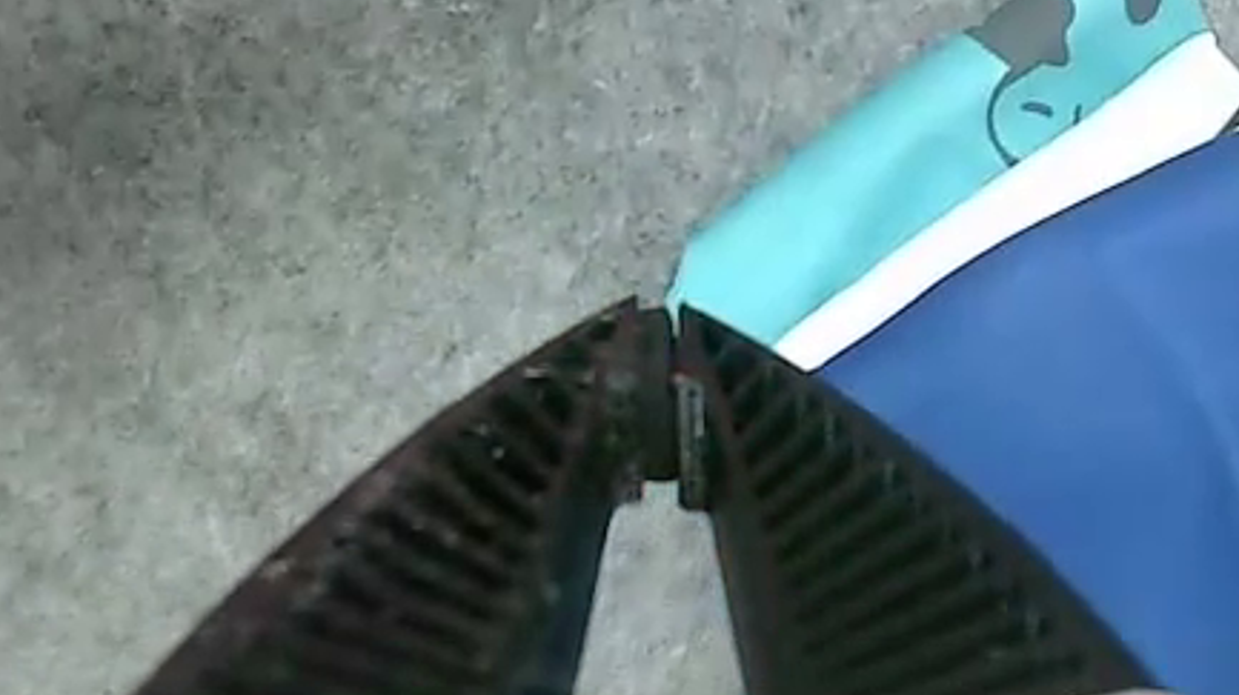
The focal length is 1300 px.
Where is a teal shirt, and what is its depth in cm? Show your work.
Position in the image: (1054, 52)
Edge pixels: (896, 77), (978, 190)
Size in pixels = √((978 - 896)² + (190 - 77)²) = 140 px
True size ≈ 3.1 cm
Distance from the camera = focal length × true size / size in pixels = 1300 × 3.1 / 140 = 28.8 cm
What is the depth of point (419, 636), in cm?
8.9
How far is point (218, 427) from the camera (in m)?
0.269
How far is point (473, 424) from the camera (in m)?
0.112
